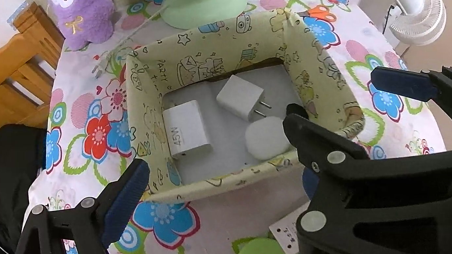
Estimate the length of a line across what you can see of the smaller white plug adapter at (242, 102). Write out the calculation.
True span ≈ 4.2 cm
Endpoints: (236, 115), (253, 84)
Span in the image = √((253 - 236)² + (115 - 84)²) = 35 px
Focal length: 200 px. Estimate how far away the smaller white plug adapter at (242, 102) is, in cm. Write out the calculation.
Distance from the camera = focal length · true span / span in the image = 200 · 4.2 / 35 = 24.0 cm
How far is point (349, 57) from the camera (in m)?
0.29
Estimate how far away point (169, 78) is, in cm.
23.8
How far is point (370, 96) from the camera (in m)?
0.26
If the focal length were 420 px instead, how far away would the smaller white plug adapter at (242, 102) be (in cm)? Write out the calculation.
Distance from the camera = focal length · true span / span in the image = 420 · 4.2 / 35 = 50.4 cm
